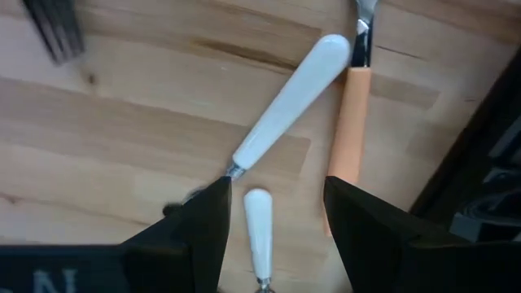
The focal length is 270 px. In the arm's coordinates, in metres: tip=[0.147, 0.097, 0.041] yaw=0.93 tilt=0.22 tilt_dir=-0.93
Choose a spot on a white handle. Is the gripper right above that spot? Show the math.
White handle: at (290, 99)
Where the gripper would land: (283, 135)
Offset right in the image ≈ 0.002 m
Offset up in the image ≈ 0.021 m
Image right, in the arm's axes = (cos(yaw), sin(yaw)) = (cos(0.93), sin(0.93)) = (0.598, 0.802)
Image up, in the arm's axes = (-sin(yaw), cos(yaw)) = (-0.802, 0.598)
Move = offset right * image right + offset up * image up = 0.002 * (0.598, 0.802) + 0.021 * (-0.802, 0.598) = (-0.016, 0.014) m
Target = tip + move = (0.147, 0.097) + (-0.016, 0.014) = (0.131, 0.111) m
Distance to move = sqrt((-0.016)^2 + 0.014^2) = 0.021 m
Lined up (within 0.02 m)? 0.021 >= 0.02, so no
